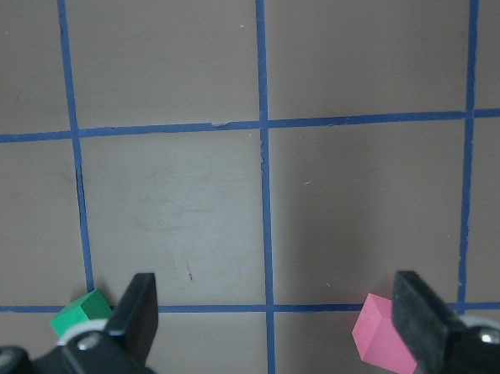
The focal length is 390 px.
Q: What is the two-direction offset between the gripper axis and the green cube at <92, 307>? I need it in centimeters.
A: 21.5 cm to the left / 18.6 cm down
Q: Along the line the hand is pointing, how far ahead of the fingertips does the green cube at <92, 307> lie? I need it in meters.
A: approx. 0.307 m
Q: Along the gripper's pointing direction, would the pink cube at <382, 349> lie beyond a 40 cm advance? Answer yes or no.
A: no
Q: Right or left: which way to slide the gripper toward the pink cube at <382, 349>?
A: right
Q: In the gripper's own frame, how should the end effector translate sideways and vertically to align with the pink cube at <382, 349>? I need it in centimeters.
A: 13.8 cm to the right / 20.4 cm down
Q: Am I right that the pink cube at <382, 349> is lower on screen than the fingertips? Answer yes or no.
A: yes
